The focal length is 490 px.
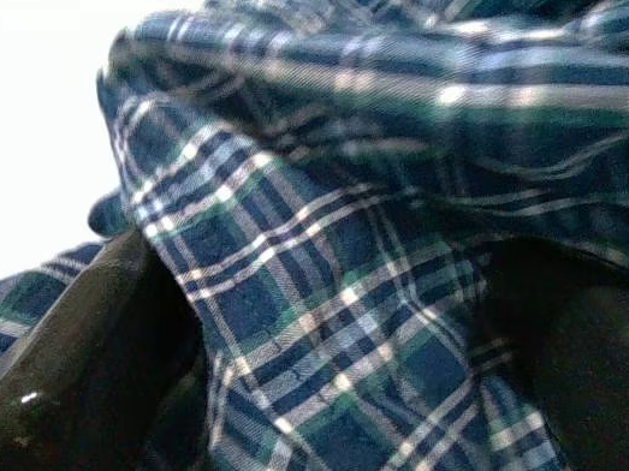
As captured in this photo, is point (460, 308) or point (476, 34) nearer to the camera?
point (476, 34)

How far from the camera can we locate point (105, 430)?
2.45 inches

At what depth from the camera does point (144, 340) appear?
71mm

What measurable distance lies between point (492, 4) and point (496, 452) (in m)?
0.076

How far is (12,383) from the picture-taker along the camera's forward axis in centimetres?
5.5

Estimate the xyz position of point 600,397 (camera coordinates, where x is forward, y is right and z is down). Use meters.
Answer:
(0.067, 0.039, 0.022)

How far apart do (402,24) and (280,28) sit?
0.089 ft

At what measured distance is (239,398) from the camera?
0.070 m

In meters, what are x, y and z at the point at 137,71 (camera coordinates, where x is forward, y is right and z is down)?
(0.078, -0.028, -0.027)

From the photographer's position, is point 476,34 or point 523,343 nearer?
point 476,34

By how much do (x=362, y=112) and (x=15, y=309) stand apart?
2.35 inches

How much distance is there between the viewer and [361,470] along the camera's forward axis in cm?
6.6

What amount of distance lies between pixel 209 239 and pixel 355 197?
23 mm

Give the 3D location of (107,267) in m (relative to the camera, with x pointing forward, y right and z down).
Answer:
(0.070, -0.029, 0.004)

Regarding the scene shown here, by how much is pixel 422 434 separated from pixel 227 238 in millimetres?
39

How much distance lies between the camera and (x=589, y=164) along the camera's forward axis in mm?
61

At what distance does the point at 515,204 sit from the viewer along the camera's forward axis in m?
0.072

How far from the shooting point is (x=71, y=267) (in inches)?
3.07

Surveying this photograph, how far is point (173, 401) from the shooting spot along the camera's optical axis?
0.081 m
